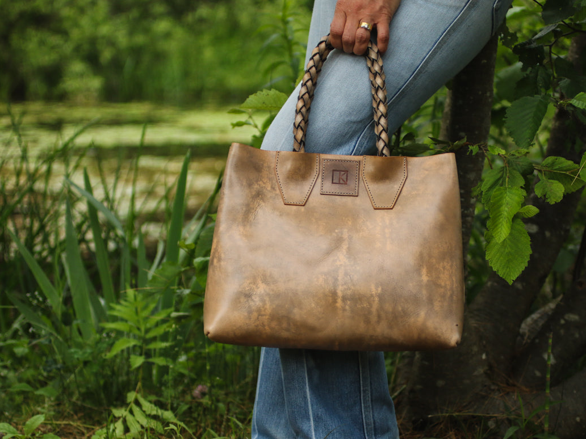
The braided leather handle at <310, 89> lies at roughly 1228 mm from the camera.
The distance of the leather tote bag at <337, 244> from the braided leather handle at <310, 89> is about 242 mm.
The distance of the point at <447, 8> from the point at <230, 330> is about 561 mm.
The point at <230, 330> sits 1152 mm from the camera.
